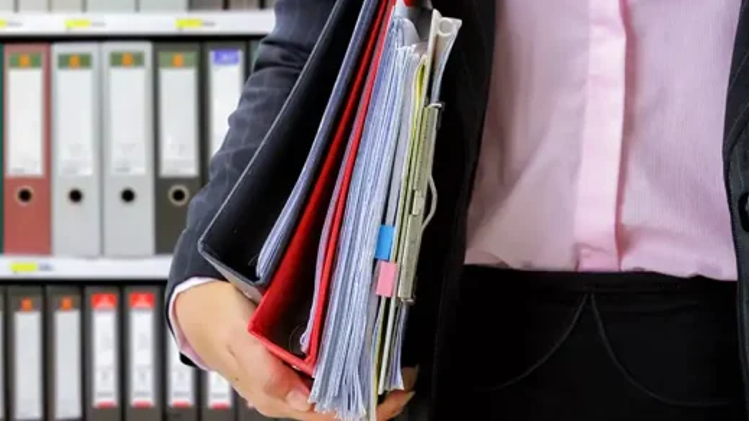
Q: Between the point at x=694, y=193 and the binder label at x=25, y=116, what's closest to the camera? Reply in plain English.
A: The closer one is the point at x=694, y=193.
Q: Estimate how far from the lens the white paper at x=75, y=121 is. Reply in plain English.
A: It's roughly 2.20 m from the lens.
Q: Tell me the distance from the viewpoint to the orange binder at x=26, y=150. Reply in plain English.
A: 2.21 m or so.
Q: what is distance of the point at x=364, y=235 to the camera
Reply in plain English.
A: I'd estimate 1.25 m.
